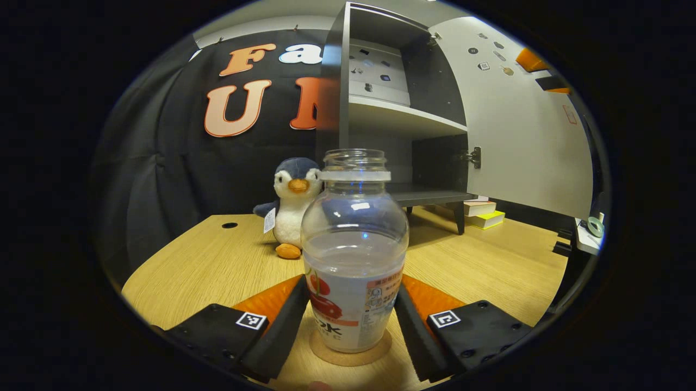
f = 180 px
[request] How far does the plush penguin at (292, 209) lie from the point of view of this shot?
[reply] 33.6 centimetres
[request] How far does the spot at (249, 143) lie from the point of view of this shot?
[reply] 57.0 centimetres
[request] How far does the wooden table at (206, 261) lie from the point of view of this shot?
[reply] 25.8 centimetres
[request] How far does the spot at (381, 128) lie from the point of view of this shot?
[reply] 41.8 centimetres
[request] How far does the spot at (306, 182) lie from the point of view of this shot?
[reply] 31.6 centimetres
